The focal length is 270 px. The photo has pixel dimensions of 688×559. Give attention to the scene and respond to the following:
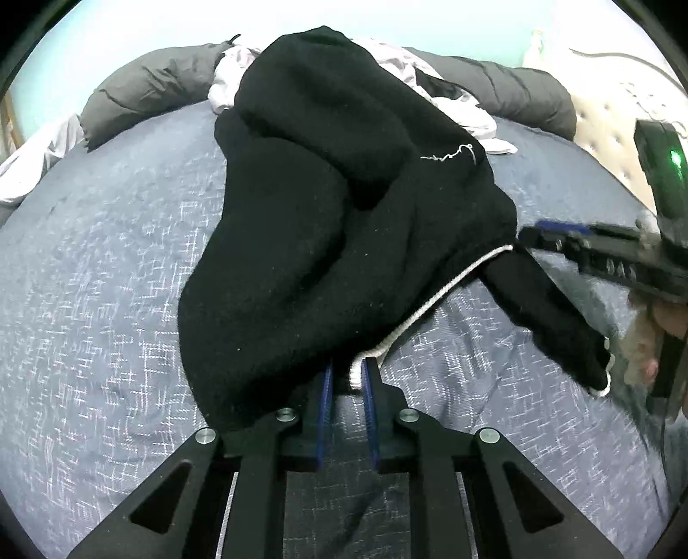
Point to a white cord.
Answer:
(430, 301)

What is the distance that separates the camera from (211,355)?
10.5 cm

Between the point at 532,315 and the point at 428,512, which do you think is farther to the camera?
the point at 532,315

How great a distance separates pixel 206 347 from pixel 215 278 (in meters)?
0.038

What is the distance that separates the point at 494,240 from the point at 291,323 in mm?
161

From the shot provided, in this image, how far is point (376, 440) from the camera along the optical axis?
72mm

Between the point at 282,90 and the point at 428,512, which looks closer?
the point at 428,512

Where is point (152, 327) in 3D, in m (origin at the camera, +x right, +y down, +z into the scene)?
(-0.124, 0.022, 0.137)

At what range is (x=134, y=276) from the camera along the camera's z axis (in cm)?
15.8

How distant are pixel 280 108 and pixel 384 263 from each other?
16.8 centimetres

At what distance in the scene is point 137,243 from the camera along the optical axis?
0.178 metres

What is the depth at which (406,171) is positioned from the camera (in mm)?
167

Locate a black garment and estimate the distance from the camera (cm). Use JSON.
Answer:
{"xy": [344, 194], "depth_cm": 16.2}

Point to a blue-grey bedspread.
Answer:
(108, 280)

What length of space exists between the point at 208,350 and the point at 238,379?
2.1 cm

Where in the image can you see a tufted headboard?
(602, 125)

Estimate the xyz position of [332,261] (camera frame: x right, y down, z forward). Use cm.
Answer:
(-0.7, -1.7, 13.9)

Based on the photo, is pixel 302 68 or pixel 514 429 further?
pixel 302 68

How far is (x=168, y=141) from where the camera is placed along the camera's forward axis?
34.0cm

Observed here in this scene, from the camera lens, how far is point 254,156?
187 mm

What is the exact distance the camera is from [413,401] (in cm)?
13.3
